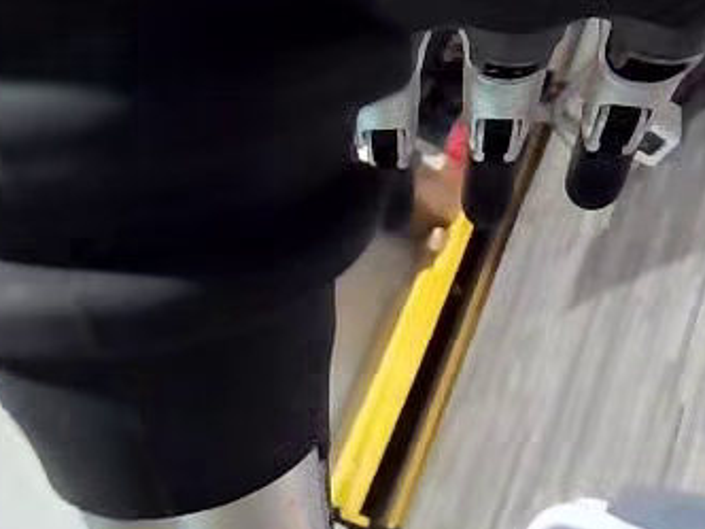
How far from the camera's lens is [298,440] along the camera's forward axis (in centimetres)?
6.2

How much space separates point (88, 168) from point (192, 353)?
0.053 feet

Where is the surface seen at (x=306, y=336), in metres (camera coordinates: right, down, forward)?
(-0.004, 0.007, 0.062)

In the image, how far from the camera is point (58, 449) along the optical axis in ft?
0.188

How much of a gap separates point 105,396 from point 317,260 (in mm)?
21

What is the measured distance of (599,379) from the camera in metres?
1.379

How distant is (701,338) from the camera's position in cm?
112.5

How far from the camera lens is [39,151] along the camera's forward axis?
4.5 cm

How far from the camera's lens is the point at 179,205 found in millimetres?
49

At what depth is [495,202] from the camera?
0.641ft

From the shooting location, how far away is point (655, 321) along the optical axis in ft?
4.220

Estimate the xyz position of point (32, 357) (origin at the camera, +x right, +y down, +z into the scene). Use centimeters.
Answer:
(-2.5, 0.8, 5.2)

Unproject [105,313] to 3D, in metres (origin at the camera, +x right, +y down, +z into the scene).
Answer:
(-0.019, 0.004, 0.050)

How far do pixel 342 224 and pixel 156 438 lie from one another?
2.5cm

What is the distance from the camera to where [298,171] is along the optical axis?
0.177 ft
